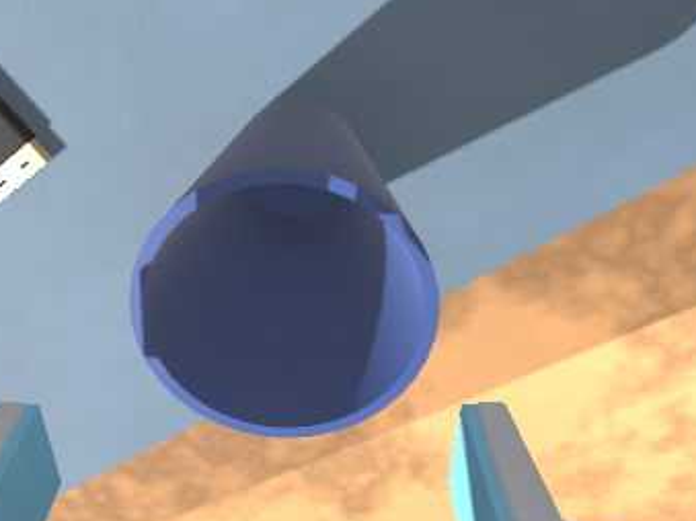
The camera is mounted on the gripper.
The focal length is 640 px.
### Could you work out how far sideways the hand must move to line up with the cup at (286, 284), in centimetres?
right by 0.4

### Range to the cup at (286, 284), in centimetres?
20.1

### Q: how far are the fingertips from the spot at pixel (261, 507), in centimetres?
20.9

